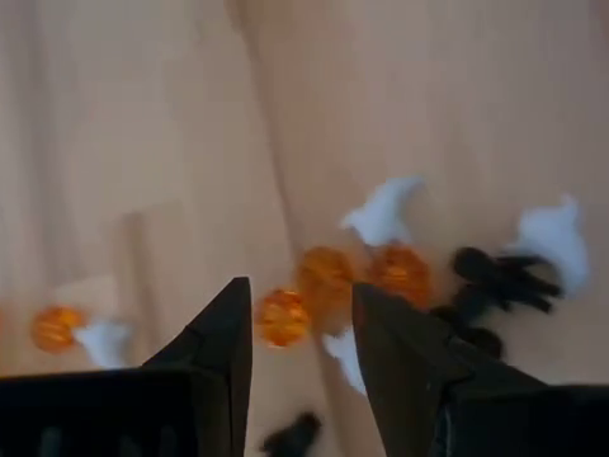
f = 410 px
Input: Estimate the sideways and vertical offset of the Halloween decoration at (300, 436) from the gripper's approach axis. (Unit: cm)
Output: Aligning the claw with the Halloween decoration at (300, 436) in the gripper's frame takes 0.5 centimetres to the left and 7.4 centimetres down.
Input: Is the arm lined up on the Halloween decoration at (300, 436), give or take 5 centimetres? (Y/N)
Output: N
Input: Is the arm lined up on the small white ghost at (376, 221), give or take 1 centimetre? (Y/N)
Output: N
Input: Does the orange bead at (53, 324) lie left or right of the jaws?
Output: To reach the orange bead at (53, 324), the hand has to go left.
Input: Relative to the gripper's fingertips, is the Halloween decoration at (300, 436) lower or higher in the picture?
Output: The Halloween decoration at (300, 436) is lower in the picture.
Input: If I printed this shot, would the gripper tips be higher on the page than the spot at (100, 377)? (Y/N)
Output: Y.
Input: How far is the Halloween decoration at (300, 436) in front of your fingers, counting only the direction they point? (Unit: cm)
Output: The approach-axis offset between the TCP and the Halloween decoration at (300, 436) is 2.6 centimetres.
